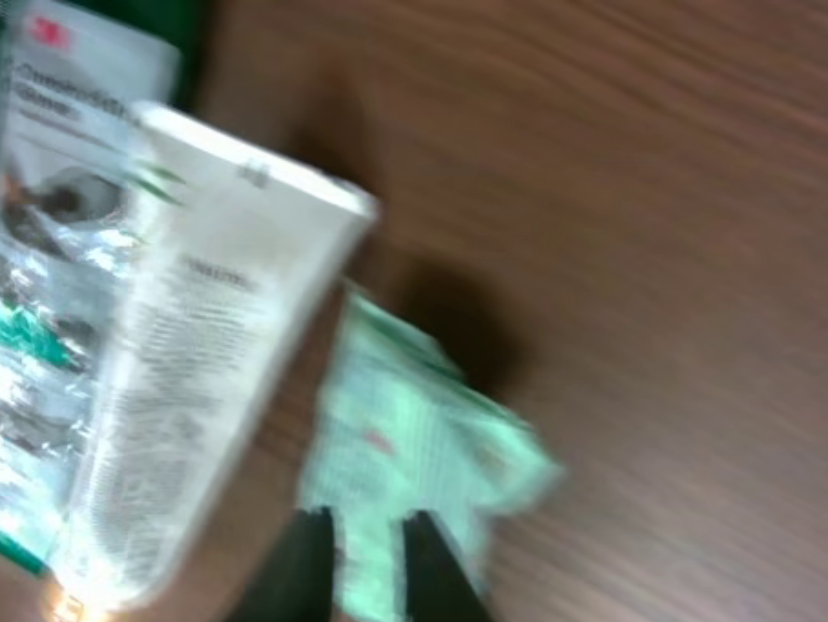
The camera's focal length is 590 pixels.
**L/R offset to the white tube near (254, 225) from the tips, in cm? A rough figure will do. Positive means right.**
-3

**State the up/down offset of the white tube from the gripper's pointing line in the end effector's frame. [cm] A rough figure will do. Use signs: + is up.**
2

**How much reach is still needed along the approach axis to get level with the white tube, in cm? A rough figure will do.**
11

